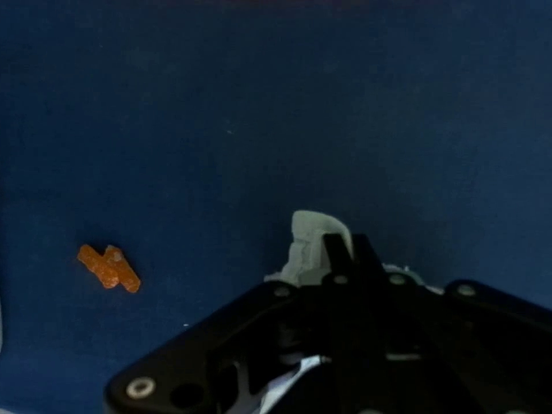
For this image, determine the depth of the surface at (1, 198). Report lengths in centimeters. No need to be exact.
around 26 cm
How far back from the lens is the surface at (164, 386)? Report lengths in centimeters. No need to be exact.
around 9 cm
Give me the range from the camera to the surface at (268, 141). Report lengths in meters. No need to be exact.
around 0.23 m
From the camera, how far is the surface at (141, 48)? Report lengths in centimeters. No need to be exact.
around 22 cm
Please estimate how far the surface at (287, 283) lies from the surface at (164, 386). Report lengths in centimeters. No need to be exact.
around 5 cm
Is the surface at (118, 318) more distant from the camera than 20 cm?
yes
